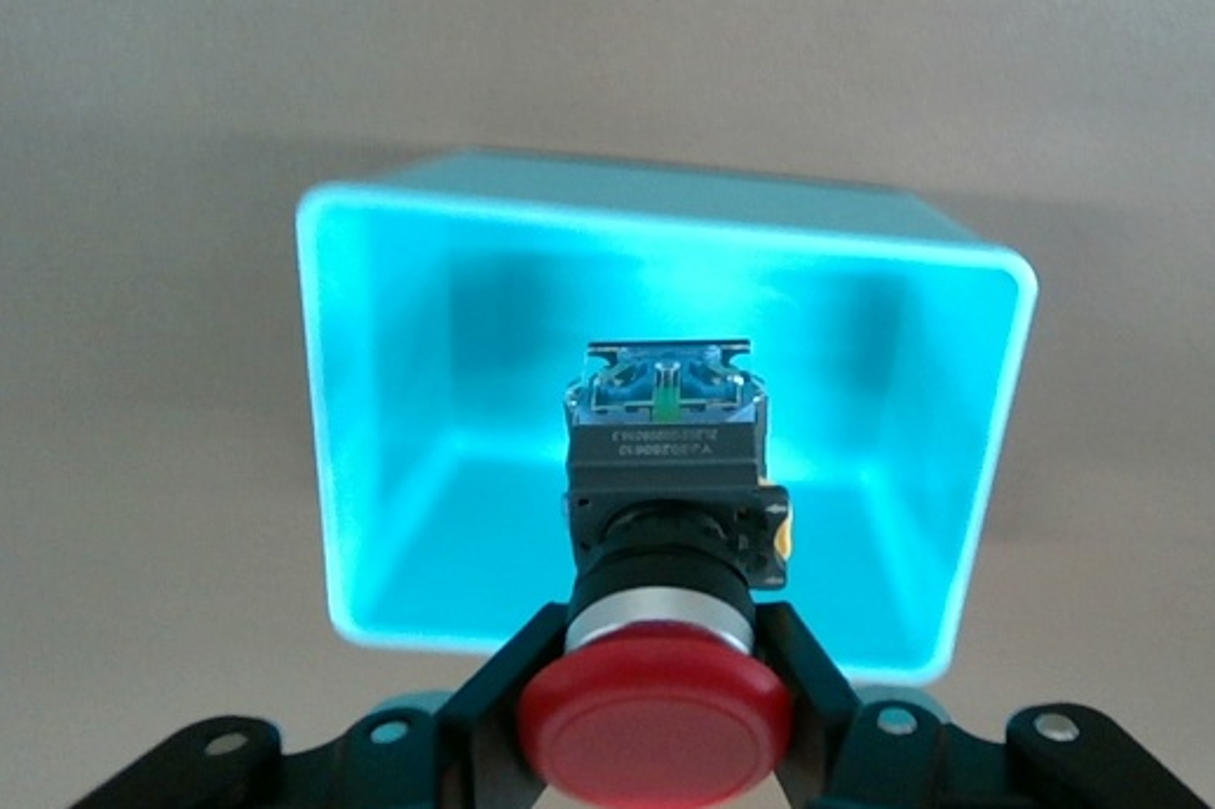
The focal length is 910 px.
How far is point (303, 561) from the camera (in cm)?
28.5
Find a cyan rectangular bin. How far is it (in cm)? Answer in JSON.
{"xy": [463, 275], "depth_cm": 25.0}
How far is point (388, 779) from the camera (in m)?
0.10
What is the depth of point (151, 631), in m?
0.29
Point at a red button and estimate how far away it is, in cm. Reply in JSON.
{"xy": [655, 721], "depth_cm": 11.8}
